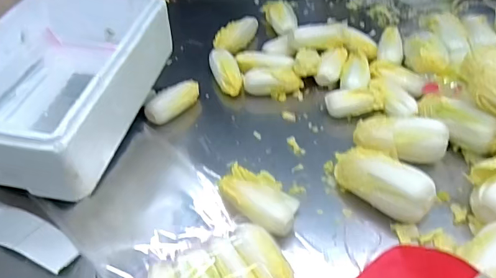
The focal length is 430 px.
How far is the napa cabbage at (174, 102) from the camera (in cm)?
81.6
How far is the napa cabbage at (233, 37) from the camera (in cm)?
95.4
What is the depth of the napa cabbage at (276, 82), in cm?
83.9
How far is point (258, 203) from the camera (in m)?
0.630
